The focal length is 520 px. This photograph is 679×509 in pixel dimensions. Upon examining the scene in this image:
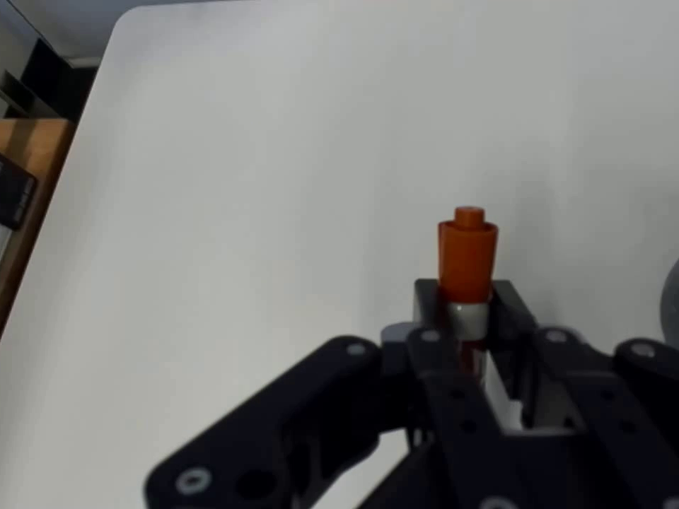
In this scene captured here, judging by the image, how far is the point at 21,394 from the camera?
11.56 inches

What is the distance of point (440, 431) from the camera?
86 millimetres

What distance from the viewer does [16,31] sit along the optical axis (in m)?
1.412

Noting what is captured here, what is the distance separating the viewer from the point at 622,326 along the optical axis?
0.797 ft

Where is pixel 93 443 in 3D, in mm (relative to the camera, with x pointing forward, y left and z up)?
(274, 127, -98)

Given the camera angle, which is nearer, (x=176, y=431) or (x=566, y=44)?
(x=176, y=431)

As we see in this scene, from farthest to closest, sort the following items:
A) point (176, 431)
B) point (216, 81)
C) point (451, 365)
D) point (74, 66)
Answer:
point (74, 66) → point (216, 81) → point (176, 431) → point (451, 365)

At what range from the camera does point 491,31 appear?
32.6cm

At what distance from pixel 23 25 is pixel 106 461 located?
1.544 m

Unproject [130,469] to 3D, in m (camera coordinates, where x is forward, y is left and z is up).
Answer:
(0.265, 0.104, -0.108)

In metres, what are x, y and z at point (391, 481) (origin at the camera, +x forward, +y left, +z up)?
(0.085, -0.009, -0.038)

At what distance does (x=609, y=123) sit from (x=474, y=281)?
0.615ft

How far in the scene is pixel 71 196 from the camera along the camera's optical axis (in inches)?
13.47

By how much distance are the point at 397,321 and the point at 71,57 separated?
1.591 metres

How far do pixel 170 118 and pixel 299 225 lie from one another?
0.126m

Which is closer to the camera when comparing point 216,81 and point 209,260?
point 209,260

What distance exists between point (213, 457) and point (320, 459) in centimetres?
2.9

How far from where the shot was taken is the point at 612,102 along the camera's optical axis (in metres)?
0.289

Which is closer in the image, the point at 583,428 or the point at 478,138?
the point at 583,428

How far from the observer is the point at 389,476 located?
0.285 ft

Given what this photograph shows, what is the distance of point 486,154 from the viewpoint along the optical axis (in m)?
0.294

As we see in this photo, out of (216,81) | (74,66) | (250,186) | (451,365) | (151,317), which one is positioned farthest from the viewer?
(74,66)
